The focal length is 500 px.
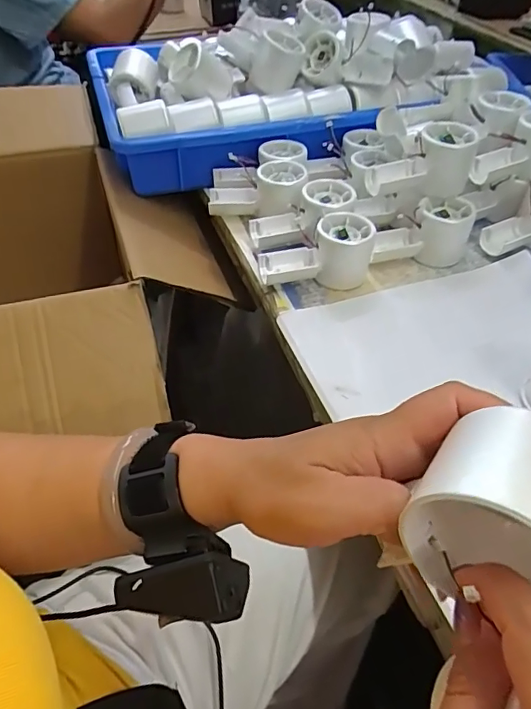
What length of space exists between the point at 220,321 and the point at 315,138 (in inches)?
21.61

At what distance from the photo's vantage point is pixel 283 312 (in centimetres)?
48.7

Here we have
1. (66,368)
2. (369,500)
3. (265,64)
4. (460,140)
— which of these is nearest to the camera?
(369,500)

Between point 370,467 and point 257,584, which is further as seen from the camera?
point 257,584

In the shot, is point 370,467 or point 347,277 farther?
point 347,277

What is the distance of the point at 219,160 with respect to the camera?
614 mm

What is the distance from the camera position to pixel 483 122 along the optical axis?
1.881 feet

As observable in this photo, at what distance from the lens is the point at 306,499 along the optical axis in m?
0.20

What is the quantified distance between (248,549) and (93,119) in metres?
0.66

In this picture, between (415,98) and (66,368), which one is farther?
(415,98)

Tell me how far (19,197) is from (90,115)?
17.3 centimetres

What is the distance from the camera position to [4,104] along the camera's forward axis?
2.360 ft

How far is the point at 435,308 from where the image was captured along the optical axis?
0.49 meters

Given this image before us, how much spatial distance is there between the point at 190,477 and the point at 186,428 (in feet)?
0.12

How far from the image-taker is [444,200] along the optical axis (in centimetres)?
53.6

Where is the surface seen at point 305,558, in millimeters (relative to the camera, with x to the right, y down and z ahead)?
(36, 180, 441)

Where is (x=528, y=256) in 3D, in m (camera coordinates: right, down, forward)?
(0.281, -0.105, 0.533)

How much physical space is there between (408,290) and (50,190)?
503 mm

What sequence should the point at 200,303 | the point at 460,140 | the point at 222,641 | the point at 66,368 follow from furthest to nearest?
1. the point at 200,303
2. the point at 460,140
3. the point at 66,368
4. the point at 222,641

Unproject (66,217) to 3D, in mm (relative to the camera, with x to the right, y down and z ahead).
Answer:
(-282, -194, 706)

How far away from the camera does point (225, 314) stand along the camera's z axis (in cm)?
110.8

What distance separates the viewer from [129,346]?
47.2 cm

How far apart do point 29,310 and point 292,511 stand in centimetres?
36.4
